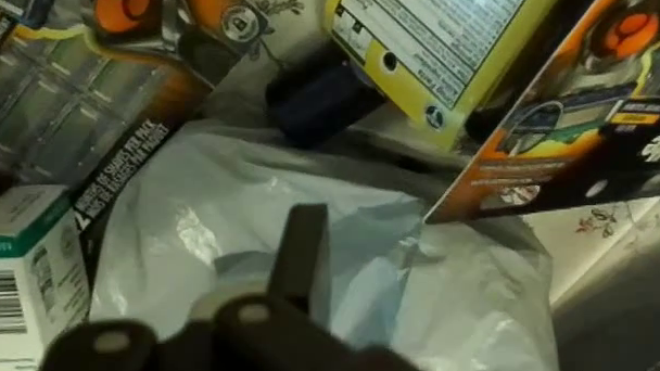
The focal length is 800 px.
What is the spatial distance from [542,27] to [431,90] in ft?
0.156

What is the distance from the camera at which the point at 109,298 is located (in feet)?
1.144

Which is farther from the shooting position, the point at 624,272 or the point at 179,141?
the point at 624,272

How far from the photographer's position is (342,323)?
0.277m

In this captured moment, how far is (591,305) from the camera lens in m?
0.409

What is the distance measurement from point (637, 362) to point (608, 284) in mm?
48

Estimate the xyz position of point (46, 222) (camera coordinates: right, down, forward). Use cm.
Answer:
(-11.2, 1.4, 32.9)

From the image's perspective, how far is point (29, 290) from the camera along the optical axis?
316mm

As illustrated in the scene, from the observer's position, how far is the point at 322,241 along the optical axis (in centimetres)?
14.2

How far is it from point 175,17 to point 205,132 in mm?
46

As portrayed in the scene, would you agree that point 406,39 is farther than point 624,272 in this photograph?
No

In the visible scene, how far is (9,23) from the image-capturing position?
1.021 feet

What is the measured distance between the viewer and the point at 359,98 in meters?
0.324

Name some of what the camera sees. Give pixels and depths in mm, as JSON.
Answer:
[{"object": "Gillette razor packet", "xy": [658, 72], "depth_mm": 272}]

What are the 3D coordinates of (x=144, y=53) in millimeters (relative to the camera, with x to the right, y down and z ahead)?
(-72, -52, 316)

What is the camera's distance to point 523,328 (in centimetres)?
26.6

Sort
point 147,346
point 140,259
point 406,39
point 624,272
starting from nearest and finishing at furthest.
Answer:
point 147,346 → point 406,39 → point 140,259 → point 624,272

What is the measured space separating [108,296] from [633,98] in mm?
228
